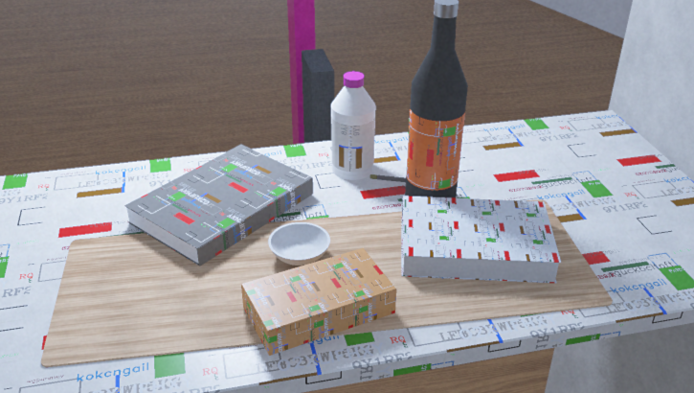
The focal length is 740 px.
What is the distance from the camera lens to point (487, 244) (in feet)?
3.127

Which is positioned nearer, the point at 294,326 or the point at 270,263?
the point at 294,326

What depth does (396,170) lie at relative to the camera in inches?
46.23

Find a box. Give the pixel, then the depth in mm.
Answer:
(318, 300), 857 mm

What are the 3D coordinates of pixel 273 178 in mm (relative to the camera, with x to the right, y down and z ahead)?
(-108, -26, 1092)

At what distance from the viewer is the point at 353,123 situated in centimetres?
109.3

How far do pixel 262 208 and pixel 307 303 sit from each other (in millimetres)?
219

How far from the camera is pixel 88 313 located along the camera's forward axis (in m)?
0.894

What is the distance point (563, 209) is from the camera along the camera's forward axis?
1.086 meters

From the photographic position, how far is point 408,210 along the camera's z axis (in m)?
1.017

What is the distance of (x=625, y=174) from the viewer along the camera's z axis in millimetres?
1166

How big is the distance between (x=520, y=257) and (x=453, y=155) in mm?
178

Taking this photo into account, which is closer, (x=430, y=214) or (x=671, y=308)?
(x=671, y=308)

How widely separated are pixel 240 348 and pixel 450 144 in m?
0.394

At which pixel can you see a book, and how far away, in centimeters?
[478, 240], 96.1 centimeters

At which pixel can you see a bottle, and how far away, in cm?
(352, 129), 110.0 cm

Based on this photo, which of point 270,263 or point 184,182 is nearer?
point 270,263

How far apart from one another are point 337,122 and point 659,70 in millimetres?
542

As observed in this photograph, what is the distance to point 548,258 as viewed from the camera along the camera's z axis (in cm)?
93.1

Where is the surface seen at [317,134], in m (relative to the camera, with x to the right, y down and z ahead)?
(-0.101, -0.211, 2.531)
